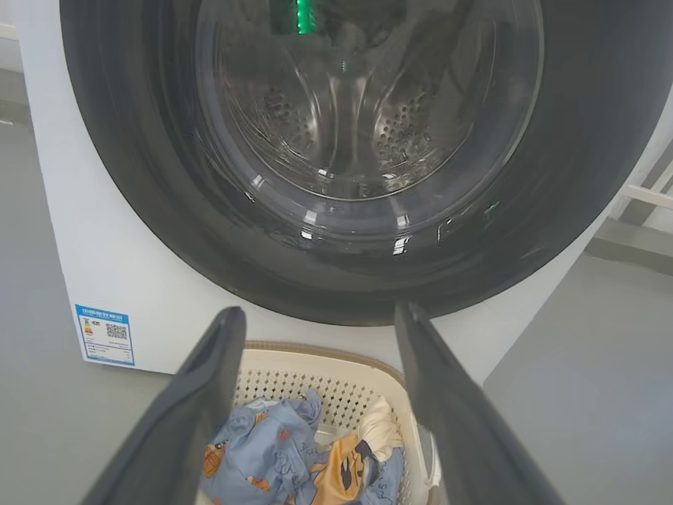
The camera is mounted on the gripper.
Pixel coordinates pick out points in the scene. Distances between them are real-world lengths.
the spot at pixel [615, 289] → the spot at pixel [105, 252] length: 1257 millimeters
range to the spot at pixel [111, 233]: 413 millimeters
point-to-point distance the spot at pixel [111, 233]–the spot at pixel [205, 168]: 139 millimeters
